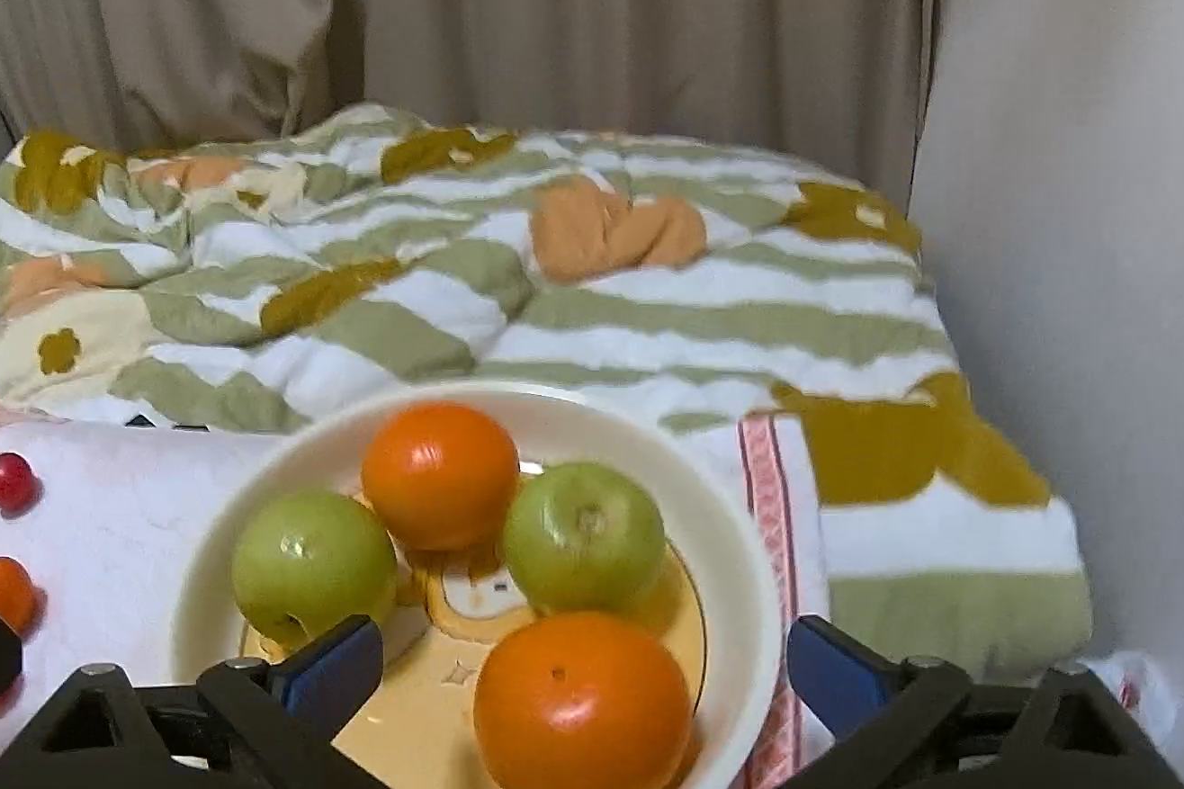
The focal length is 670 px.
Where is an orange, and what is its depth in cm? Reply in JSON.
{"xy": [582, 704], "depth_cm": 14.8}
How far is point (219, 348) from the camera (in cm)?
66.9
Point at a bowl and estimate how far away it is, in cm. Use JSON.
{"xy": [713, 607], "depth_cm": 21.8}
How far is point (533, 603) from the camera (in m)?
0.21
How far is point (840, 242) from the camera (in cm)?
79.7
